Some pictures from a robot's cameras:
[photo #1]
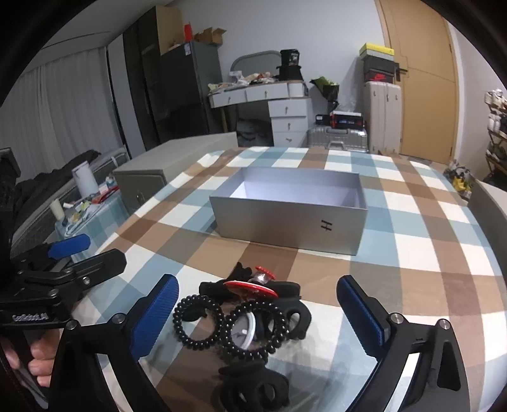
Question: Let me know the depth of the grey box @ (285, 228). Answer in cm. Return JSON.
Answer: {"estimate_cm": 21.9}

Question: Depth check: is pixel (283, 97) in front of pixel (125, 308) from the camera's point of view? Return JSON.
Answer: {"estimate": false}

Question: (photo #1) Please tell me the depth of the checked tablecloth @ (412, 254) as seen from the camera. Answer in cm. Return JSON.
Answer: {"estimate_cm": 18.8}

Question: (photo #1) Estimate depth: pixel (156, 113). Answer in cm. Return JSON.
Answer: {"estimate_cm": 200.7}

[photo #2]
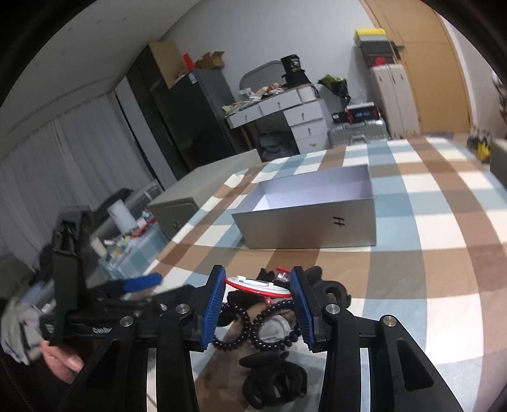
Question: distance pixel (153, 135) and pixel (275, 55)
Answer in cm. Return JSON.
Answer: {"estimate_cm": 207.5}

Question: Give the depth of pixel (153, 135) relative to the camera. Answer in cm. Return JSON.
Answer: {"estimate_cm": 247.2}

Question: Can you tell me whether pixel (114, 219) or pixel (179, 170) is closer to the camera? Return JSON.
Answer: {"estimate": "pixel (114, 219)"}

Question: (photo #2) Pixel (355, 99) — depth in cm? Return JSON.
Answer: {"estimate_cm": 130.9}

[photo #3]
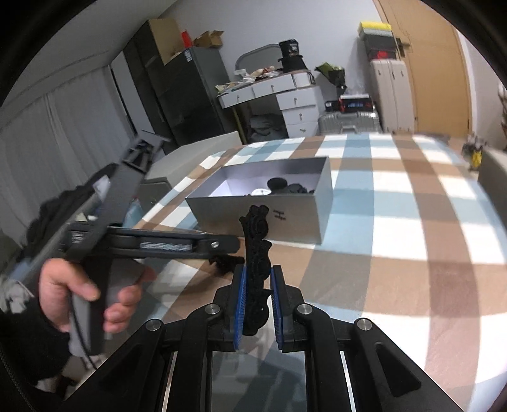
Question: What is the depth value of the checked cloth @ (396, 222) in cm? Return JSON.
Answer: {"estimate_cm": 19.0}

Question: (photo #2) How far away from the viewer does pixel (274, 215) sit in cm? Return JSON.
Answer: {"estimate_cm": 23.2}

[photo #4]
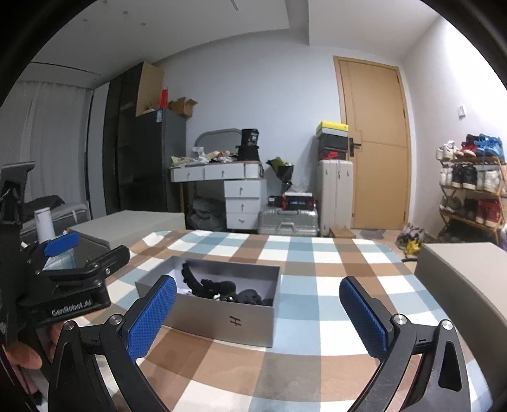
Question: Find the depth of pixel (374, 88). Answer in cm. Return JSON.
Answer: {"estimate_cm": 162.5}

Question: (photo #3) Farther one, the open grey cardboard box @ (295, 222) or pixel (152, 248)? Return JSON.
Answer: {"estimate": "open grey cardboard box @ (295, 222)"}

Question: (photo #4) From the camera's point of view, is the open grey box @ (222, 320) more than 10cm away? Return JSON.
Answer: {"estimate": true}

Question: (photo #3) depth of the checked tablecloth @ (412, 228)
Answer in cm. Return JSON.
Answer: {"estimate_cm": 17.4}

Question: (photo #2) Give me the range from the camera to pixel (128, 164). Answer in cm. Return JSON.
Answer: {"estimate_cm": 270.3}

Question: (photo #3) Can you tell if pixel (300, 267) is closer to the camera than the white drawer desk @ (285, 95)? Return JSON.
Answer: {"estimate": true}

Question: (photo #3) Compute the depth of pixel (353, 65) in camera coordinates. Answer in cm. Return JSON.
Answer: {"estimate_cm": 128.9}

